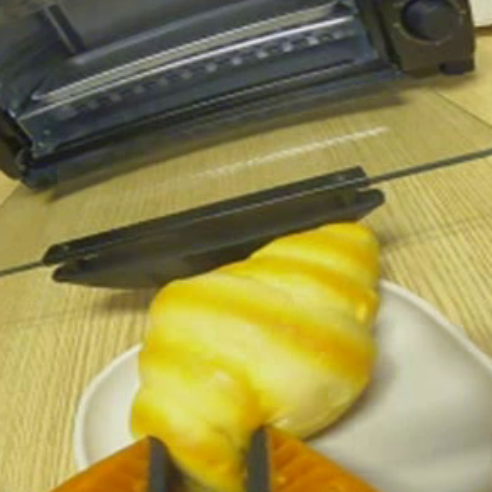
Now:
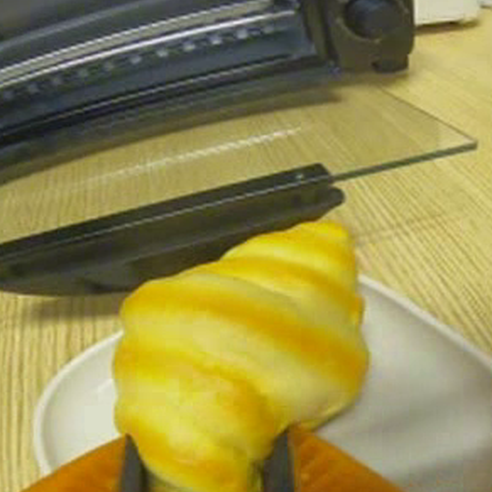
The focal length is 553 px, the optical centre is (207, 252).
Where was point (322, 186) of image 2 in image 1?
[360, 188]
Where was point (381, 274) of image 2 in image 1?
[423, 273]
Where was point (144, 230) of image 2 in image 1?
[197, 228]
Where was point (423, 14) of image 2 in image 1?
[484, 15]
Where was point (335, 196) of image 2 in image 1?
[375, 198]
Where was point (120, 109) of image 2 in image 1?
[195, 115]
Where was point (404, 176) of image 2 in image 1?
[458, 177]
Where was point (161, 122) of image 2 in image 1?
[236, 127]
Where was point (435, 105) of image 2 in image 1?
out of view
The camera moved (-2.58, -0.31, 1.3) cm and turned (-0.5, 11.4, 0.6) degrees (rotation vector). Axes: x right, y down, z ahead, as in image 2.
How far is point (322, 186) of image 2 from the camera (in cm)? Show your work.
In image 1: (360, 188)
Lens distortion: too large to triangulate
Estimated depth ≈ 21.0 cm
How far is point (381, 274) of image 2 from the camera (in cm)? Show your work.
In image 1: (423, 273)
Lens distortion: too large to triangulate
Estimated depth ≈ 22.3 cm
